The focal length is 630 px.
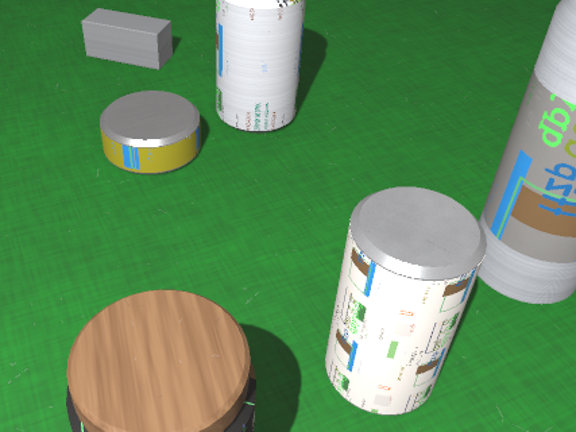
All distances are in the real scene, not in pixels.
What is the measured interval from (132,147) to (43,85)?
185 millimetres

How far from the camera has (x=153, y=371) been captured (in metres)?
0.24

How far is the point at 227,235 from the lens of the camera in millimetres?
477

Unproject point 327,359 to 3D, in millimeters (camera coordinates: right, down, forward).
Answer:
(23, 86, 385)

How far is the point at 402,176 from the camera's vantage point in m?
0.55

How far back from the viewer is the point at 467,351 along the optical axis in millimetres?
413

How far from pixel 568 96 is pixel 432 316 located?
14.7 cm

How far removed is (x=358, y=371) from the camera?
1.158 feet

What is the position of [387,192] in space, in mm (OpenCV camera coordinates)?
(51, -12, 333)

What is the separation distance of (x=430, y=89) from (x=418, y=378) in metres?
0.39

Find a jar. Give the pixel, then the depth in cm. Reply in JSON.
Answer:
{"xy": [259, 39], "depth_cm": 51.4}

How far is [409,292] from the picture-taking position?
0.988 feet

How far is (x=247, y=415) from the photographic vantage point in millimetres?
248

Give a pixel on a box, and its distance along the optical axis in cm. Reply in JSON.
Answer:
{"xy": [127, 38], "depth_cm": 64.2}

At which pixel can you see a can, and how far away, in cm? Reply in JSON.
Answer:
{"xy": [150, 131], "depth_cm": 51.1}

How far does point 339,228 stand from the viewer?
492 millimetres
